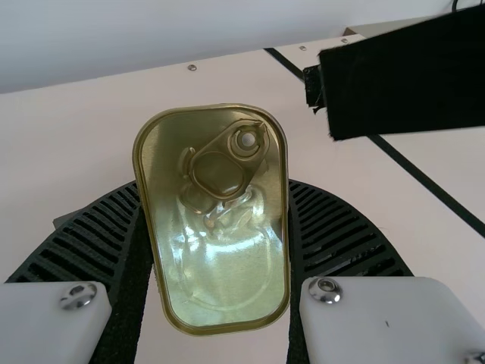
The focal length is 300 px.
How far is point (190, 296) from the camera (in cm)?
11.2
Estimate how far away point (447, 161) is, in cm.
46.1
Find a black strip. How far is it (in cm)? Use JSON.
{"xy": [430, 185], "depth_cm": 41.5}
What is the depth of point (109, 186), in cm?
30.4
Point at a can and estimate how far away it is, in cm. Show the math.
Location: (211, 164)
Opposite edges: (204, 106), (229, 331)
Size in the image = sqrt((229 - 204)**2 + (331 - 106)**2) = 226 px
Actual size ~ 8.4 cm
Depth = focal length * actual size / size in the image = 300 * 8.4 / 226 = 11.2 cm
